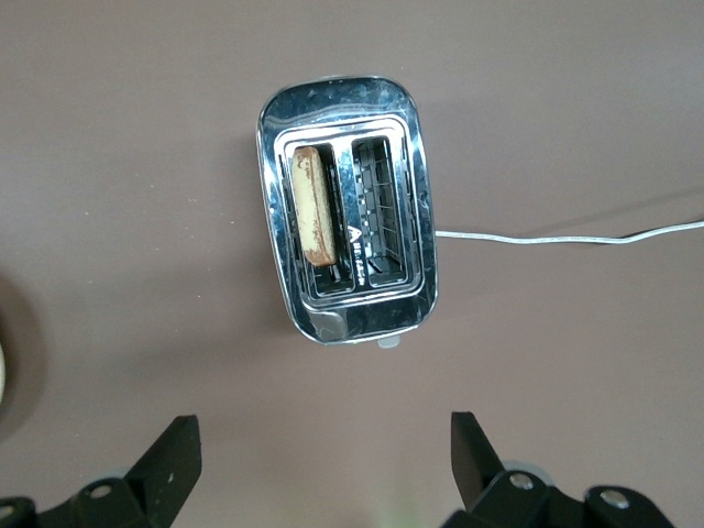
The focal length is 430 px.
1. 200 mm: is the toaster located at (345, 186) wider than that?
No
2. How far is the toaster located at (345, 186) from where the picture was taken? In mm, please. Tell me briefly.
Depth: 395 mm.
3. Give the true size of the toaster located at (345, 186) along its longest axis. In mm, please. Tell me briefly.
It comes to about 245 mm.
